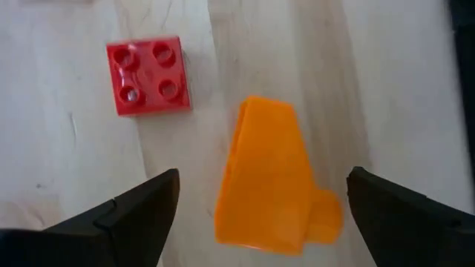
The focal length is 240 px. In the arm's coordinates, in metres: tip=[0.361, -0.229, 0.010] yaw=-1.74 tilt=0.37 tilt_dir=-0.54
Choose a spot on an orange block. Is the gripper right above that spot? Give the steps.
Orange block: pixel (271, 178)
Spot straight below the gripper: (261, 177)
Gap right in the image ≈ 0.001 m
Gap up in the image ≈ 0.001 m
Image right, in the arm's axes = (cos(yaw), sin(yaw)) = (cos(-1.74), sin(-1.74)) = (-0.168, -0.986)
Image up, in the arm's axes = (-sin(yaw), cos(yaw)) = (0.986, -0.168)
Move = gap right × image right + gap up × image up = 0.001 × (-0.168, -0.986) + 0.001 × (0.986, -0.168) = (0.001, -0.001) m
Goal = tip + move = (0.361, -0.229) + (0.001, -0.001) = (0.362, -0.230) m
Distance to move = √(0.001² + (-0.001)²) = 0.001 m
Lined up (within 0.02 m)? 0.001 < 0.02, so yes
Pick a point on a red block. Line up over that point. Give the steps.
Red block: pixel (148, 76)
Spot straight below the gripper: (261, 177)
Gap right in the image ≈ -0.049 m
Gap up in the image ≈ 0.045 m
Image right, in the arm's axes = (cos(yaw), sin(yaw)) = (cos(-1.74), sin(-1.74)) = (-0.168, -0.986)
Image up, in the arm's axes = (-sin(yaw), cos(yaw)) = (0.986, -0.168)
Move = gap right × image right + gap up × image up = -0.049 × (-0.168, -0.986) + 0.045 × (0.986, -0.168) = (0.053, 0.041) m
Goal = tip + move = (0.361, -0.229) + (0.053, 0.041) = (0.414, -0.188) m
Distance to move = √(0.053² + 0.041²) = 0.067 m
Lined up before moving (within 0.02 m)? 0.067 ≥ 0.02, so no
